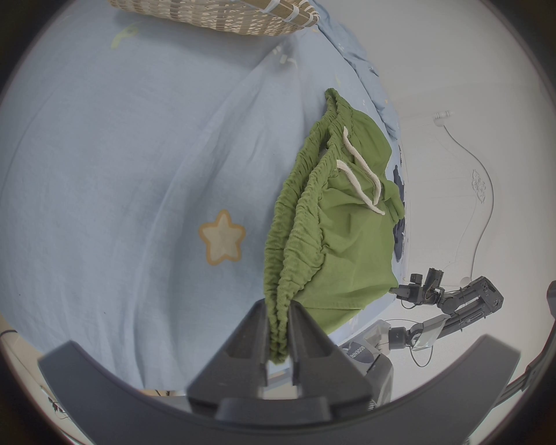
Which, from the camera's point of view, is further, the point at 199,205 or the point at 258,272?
the point at 258,272

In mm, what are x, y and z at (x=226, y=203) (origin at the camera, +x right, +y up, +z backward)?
(-37, 14, -105)

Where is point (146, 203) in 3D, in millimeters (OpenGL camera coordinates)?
(-76, 11, -70)

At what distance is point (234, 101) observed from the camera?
106 millimetres

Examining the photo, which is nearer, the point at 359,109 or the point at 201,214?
the point at 201,214

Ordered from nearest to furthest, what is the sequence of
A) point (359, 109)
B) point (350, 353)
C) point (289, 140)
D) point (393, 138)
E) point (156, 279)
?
point (156, 279)
point (289, 140)
point (350, 353)
point (359, 109)
point (393, 138)

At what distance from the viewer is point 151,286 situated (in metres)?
0.070

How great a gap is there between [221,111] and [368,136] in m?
0.208

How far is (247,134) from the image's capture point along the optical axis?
0.117m

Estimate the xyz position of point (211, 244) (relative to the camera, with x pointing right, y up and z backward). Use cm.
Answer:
(-4.5, -1.5, -9.7)

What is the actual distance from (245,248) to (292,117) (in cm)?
15.3

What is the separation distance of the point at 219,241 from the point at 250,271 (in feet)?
0.117

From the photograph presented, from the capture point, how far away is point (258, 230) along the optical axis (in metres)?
0.122

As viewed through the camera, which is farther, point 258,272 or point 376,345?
point 376,345

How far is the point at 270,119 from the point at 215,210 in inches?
4.23

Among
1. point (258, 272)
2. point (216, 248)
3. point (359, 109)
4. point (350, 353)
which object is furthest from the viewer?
point (359, 109)

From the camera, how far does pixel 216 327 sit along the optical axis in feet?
0.309

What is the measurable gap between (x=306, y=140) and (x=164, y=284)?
16.9cm

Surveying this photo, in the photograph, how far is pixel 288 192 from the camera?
0.117 metres

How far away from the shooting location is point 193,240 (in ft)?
0.292

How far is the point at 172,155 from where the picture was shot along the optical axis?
7.9 centimetres

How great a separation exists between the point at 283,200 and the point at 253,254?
0.161ft

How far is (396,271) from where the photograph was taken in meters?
0.597
